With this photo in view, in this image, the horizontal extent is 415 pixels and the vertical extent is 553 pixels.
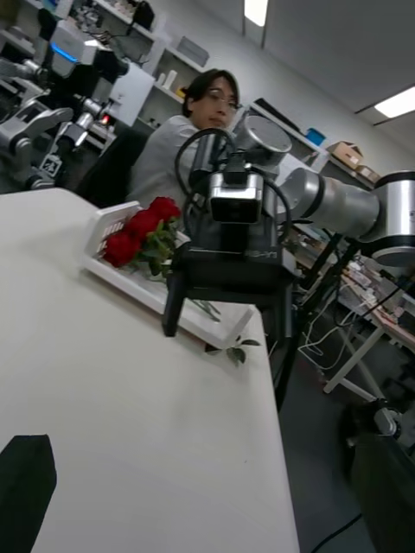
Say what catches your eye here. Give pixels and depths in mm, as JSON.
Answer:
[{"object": "red flowers", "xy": [137, 232], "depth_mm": 757}]

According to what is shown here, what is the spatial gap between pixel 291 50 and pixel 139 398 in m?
5.513

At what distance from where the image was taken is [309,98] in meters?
5.137

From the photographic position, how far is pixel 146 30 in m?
4.635

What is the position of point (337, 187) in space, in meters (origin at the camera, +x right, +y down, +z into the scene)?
(0.185, -0.125, 0.475)

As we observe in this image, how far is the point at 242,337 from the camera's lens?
83.7cm

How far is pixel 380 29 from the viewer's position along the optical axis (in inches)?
141.88

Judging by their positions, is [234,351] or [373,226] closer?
[373,226]

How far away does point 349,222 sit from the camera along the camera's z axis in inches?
19.36

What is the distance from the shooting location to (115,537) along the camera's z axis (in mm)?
308

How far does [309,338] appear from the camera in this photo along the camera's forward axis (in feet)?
11.325

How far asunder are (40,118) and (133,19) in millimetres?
3790

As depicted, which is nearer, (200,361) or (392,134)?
(200,361)

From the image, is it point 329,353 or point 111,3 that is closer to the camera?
point 329,353

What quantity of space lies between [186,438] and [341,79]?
5577mm

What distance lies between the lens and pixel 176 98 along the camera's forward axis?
5090 mm

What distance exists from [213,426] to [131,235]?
1.471ft

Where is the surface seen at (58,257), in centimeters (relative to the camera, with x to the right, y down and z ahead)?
(-29.2, -3.9, 67.1)
